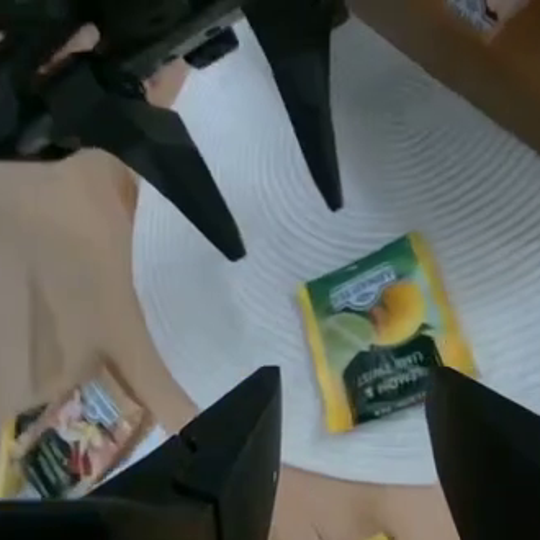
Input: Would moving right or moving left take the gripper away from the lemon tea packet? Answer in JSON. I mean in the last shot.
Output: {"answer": "left"}
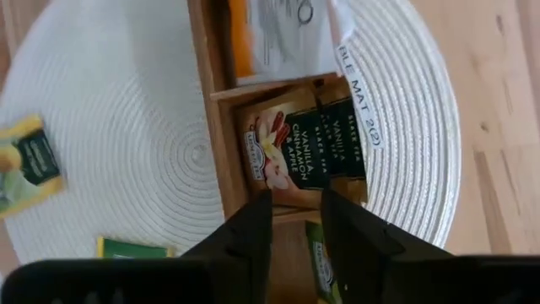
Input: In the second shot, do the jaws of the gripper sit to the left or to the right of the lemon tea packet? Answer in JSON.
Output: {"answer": "right"}
